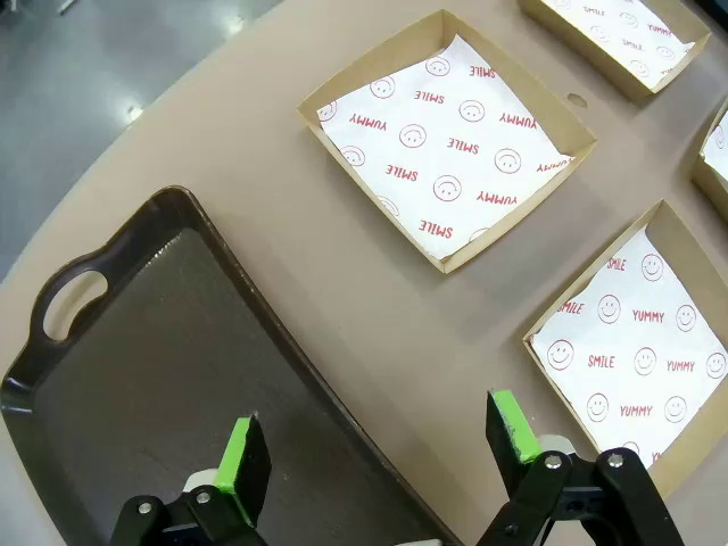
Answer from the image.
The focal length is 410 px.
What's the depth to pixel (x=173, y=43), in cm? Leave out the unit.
99.8
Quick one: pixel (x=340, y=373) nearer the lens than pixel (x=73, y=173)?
Yes
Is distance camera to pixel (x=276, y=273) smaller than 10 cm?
No
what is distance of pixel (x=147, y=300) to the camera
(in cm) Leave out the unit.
26.6
